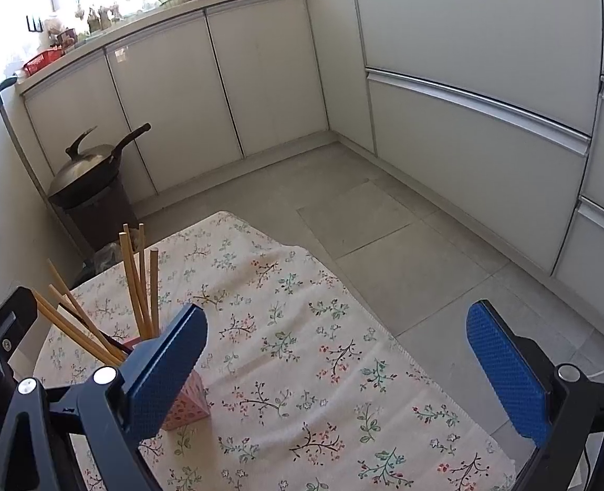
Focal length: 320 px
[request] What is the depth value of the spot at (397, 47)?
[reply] Approximately 27.9in
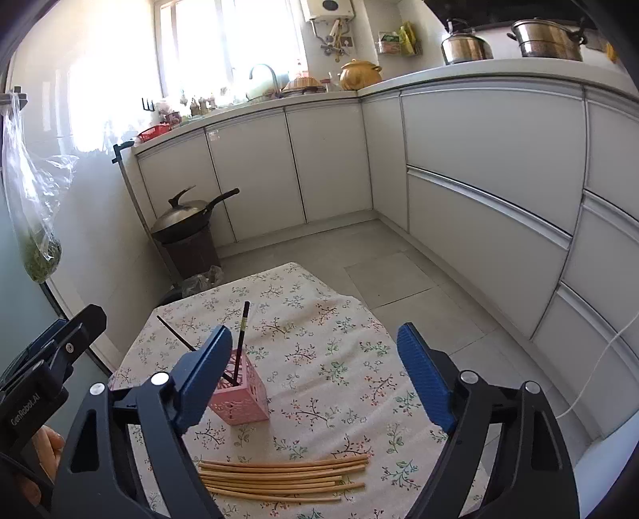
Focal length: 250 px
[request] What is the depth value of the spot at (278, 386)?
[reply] Approximately 14.5in
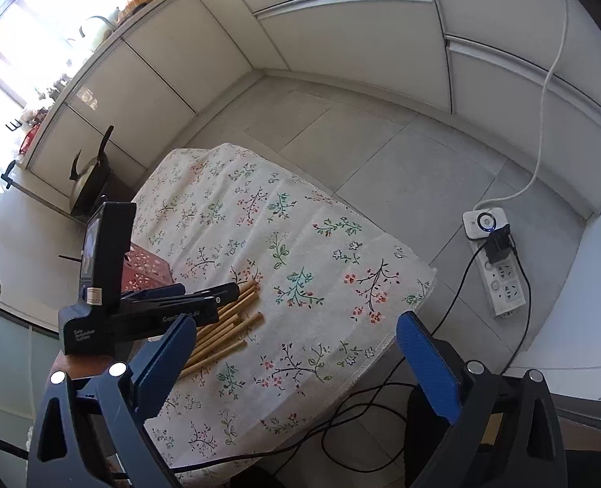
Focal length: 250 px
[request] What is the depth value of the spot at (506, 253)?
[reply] Approximately 12.8in
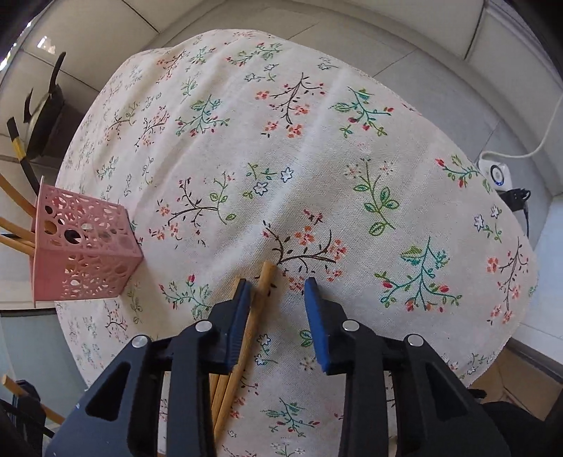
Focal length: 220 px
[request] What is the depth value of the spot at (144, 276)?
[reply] Approximately 6.4in
